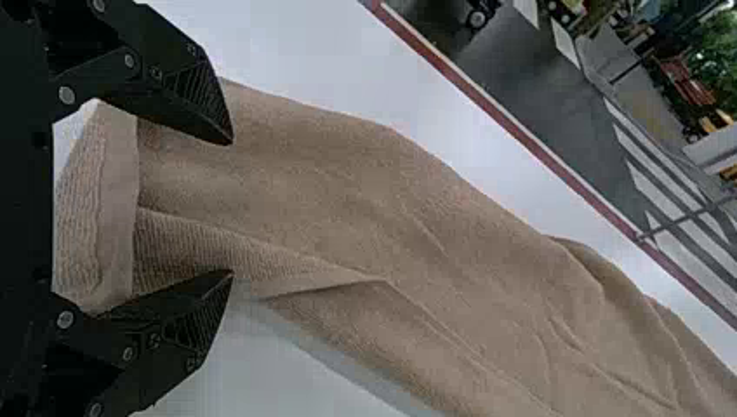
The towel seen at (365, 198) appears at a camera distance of 0.274 m.
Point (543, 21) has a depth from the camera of 6.282 m.
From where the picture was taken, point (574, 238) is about 0.478 m away.
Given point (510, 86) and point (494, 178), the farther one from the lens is point (510, 86).
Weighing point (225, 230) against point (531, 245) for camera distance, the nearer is point (225, 230).
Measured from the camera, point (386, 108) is 0.394 m away.
